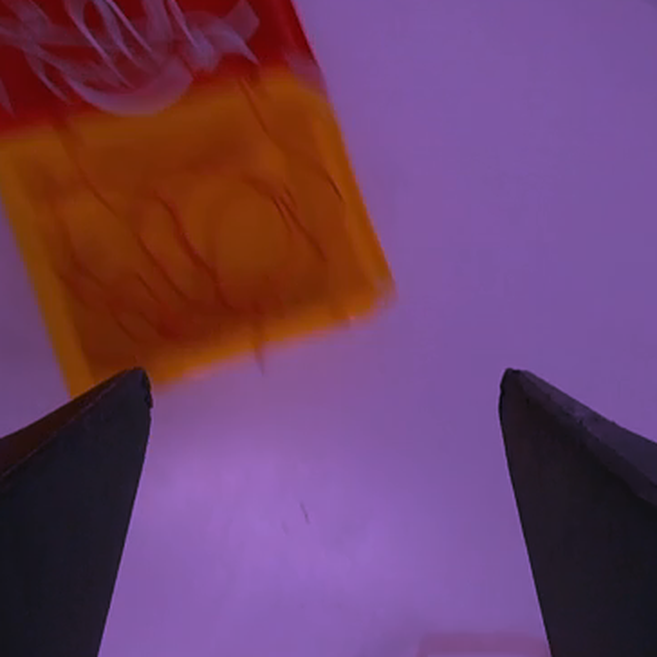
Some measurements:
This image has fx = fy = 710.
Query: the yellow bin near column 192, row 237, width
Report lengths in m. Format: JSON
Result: {"result_m": 0.116}
